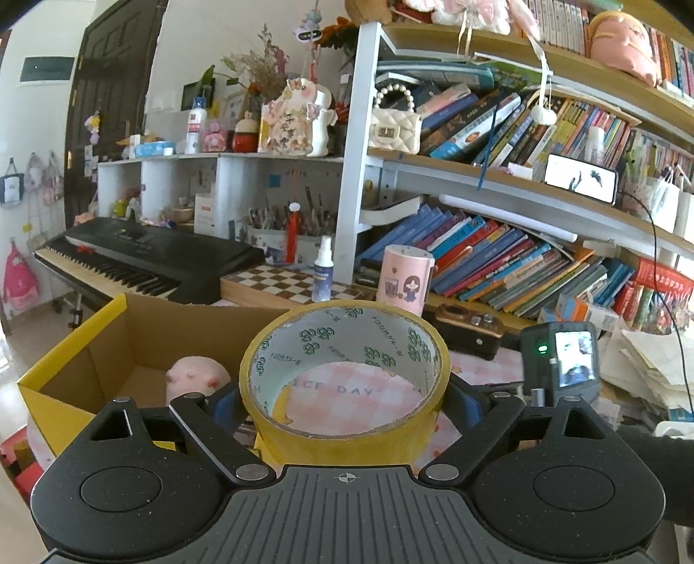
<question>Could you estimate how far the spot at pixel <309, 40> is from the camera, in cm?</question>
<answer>Around 54.4 cm.</answer>
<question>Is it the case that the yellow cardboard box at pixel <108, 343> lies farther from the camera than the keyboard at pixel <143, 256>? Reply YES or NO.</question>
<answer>NO.</answer>
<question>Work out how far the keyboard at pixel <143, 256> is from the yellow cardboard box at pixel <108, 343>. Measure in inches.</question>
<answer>Around 19.3 in.</answer>
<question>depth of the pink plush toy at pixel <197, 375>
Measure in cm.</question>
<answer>Around 27.9 cm.</answer>
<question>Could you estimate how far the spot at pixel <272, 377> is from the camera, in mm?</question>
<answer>Around 143 mm.</answer>
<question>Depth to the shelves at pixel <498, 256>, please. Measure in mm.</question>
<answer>Around 634 mm.</answer>
